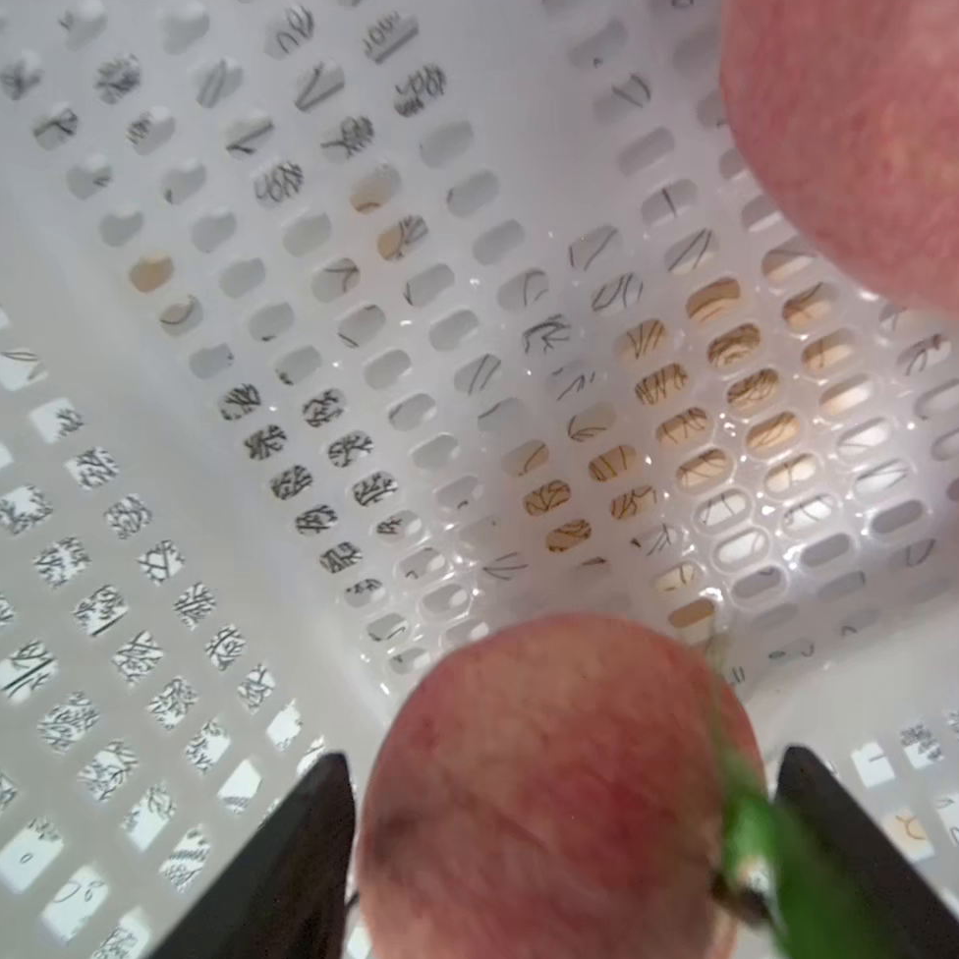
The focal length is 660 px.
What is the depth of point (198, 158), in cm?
12.6
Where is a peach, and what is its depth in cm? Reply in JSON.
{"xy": [538, 826], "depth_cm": 8.0}
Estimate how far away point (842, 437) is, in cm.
13.5
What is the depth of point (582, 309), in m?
0.131
